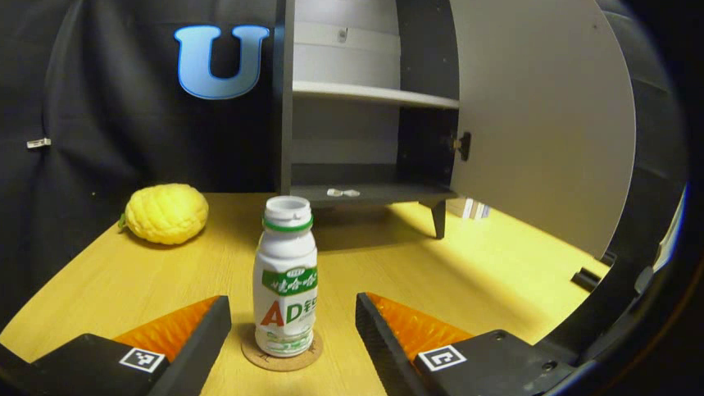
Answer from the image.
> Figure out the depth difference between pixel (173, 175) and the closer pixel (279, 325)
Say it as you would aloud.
sixteen inches
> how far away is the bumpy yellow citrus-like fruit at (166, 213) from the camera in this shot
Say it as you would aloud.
fifteen inches
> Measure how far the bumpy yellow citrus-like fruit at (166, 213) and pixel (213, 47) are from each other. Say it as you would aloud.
twenty inches
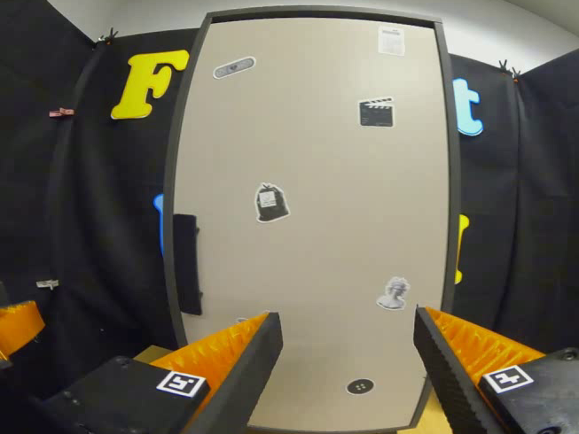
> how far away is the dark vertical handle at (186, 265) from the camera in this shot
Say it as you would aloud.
fourteen inches
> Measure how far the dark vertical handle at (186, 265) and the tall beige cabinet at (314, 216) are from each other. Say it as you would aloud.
seven inches
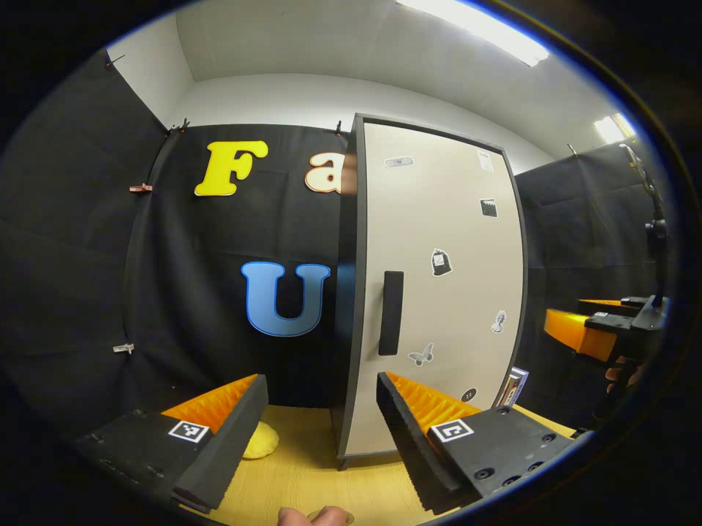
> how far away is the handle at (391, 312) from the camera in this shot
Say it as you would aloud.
fourteen inches
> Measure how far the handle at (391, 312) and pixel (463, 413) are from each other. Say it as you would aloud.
ten inches
